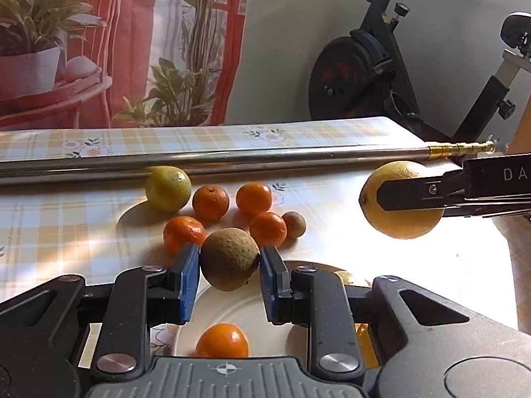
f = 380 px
Which side of the image would the small brown fruit at (294, 225) move toward on its way to the exercise bike at (401, 74), the left or the right?
=> right
If you use the exercise bike at (401, 74) as a reference, is the green-yellow lemon at (167, 188) on the left or the right in the photo?
=> left
Given a maximum jaw aperture of 0.8 in, is the green-yellow lemon at (167, 188) too wide to be grasped between the jaws? Write 1 for yes and 0 for no.
=> 1
The long metal pole at (134, 165) is where the exercise bike at (401, 74) has to end up. Which way does it move, left or right?
=> left
When the orange at (223, 341) is moved to the green-yellow lemon at (167, 188), is the motion up or down in the image?
=> up
For a robot that picked up the long metal pole at (134, 165), which way would it carry it to reach the white plate at (240, 310), left or right in the frame?
=> right
Moving the long metal pole at (134, 165) toward the orange at (223, 341): is that a move to the left or to the right in this view?
=> right
